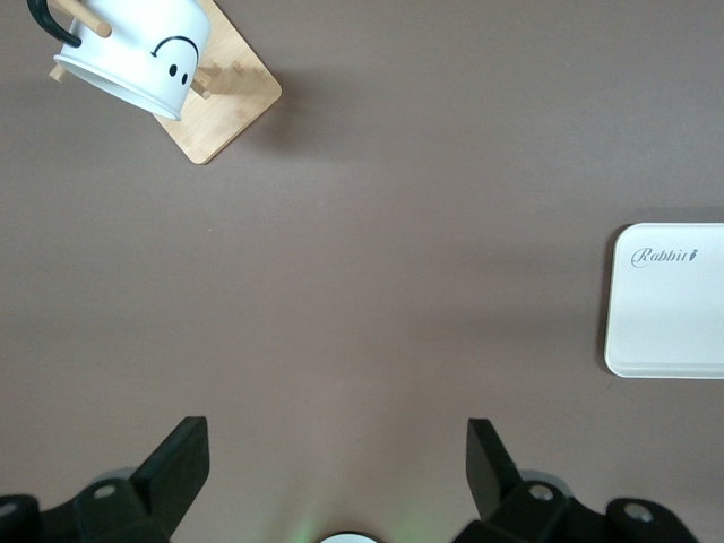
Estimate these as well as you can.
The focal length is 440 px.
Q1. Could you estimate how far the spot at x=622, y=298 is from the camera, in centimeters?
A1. roughly 61.4 cm

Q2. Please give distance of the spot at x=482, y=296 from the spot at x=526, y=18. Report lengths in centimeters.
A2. roughly 37.2 cm

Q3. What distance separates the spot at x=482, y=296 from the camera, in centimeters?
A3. roughly 62.7 cm

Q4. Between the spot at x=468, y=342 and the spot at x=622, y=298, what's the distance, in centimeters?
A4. roughly 22.3 cm

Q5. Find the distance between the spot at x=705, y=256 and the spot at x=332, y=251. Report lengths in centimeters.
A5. roughly 51.7 cm

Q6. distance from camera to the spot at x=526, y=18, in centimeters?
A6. roughly 56.4 cm

